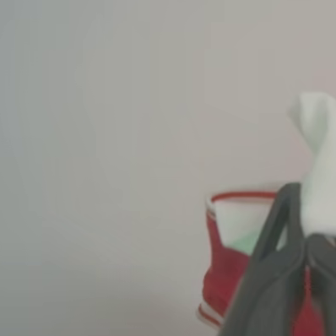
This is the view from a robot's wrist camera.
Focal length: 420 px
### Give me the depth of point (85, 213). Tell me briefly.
Measured from the camera, point (85, 213) is 30.9 centimeters away.

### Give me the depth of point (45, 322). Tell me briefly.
Measured from the camera, point (45, 322) is 33.1 centimeters away.

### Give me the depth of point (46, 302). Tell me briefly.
Measured from the camera, point (46, 302) is 32.6 centimeters away.

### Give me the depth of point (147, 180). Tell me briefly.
Measured from the camera, point (147, 180) is 30.7 centimeters away.

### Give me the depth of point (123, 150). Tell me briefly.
Measured from the camera, point (123, 150) is 30.4 centimeters away.

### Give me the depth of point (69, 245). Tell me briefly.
Measured from the camera, point (69, 245) is 31.4 centimeters away.

